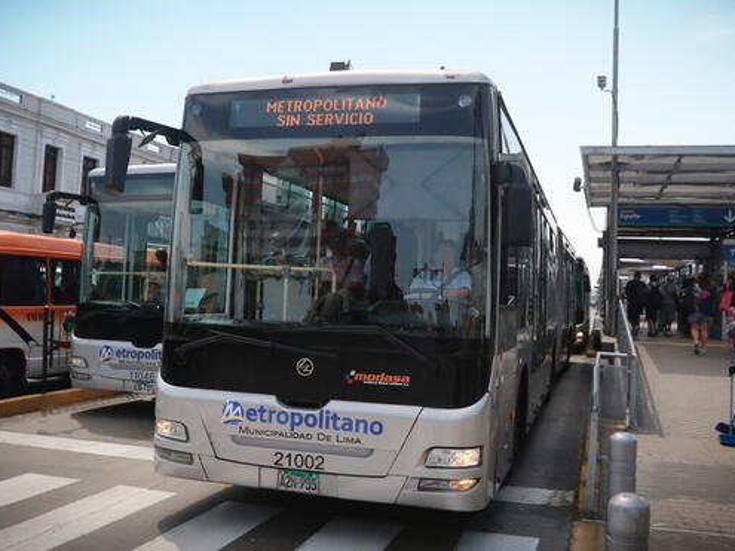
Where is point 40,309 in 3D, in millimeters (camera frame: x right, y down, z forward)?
(-4972, 520, 11758)

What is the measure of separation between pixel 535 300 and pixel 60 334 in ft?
24.8

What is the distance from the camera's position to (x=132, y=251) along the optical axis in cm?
1030

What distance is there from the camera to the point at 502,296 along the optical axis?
18.4ft

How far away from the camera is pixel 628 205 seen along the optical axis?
24.3 metres

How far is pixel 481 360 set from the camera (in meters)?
5.14

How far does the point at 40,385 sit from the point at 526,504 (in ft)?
30.7

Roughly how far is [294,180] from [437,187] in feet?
3.37

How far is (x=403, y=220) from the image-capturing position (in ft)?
17.2

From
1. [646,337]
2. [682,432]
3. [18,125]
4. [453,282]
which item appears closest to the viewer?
[453,282]

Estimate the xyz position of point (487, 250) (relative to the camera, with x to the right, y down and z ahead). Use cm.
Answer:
(81, -17, 521)

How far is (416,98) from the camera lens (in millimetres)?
5431

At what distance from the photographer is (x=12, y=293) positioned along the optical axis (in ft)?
36.8

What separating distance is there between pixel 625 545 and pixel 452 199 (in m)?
2.37

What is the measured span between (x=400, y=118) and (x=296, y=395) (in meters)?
2.05

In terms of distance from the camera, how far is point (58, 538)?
5365mm

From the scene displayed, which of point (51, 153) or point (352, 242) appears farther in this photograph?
point (51, 153)

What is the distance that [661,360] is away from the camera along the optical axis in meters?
15.8

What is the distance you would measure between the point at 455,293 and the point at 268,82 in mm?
2159

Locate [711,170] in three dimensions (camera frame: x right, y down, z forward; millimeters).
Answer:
(8136, -2490, 18320)

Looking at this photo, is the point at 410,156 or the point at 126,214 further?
the point at 126,214

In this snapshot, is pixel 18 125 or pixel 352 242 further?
pixel 18 125

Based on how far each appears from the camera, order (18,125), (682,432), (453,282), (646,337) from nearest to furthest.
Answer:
1. (453,282)
2. (682,432)
3. (646,337)
4. (18,125)
